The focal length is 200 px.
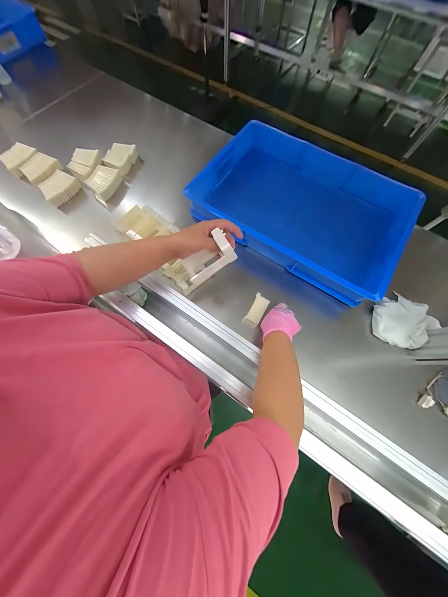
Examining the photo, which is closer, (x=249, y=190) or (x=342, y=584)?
(x=249, y=190)

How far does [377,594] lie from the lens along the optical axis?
2.861 feet

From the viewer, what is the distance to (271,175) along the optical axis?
754mm

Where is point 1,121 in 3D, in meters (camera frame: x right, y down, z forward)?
(-0.984, -0.783, 0.874)

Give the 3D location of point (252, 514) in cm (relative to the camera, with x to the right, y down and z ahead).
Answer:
(2.4, 18.1, 16.5)

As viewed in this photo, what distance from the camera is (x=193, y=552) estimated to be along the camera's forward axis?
0.128m

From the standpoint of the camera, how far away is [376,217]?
0.674 meters

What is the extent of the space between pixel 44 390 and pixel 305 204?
34.82 inches

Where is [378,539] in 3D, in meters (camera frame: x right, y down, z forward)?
(0.604, 0.946, 0.774)

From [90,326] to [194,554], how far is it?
23.6 cm

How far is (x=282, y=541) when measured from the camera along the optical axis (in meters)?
1.029

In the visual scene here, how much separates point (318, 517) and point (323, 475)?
22.1 centimetres

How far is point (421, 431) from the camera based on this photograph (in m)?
0.637

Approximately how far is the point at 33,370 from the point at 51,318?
0.210 feet

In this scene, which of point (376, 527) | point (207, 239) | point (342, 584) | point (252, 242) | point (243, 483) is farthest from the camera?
point (342, 584)

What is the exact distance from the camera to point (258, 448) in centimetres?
21.3

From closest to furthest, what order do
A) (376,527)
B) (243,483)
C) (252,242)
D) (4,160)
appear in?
(243,483)
(252,242)
(4,160)
(376,527)

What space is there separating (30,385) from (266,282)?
0.563 m

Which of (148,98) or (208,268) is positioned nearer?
(208,268)

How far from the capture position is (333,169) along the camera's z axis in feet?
2.236

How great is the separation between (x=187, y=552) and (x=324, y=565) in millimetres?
1513

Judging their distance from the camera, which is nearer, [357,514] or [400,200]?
[400,200]

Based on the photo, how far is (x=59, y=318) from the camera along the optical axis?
23.2 cm
